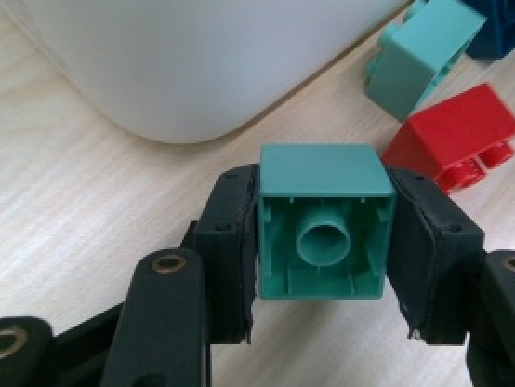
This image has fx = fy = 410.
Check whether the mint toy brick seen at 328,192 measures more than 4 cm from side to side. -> no
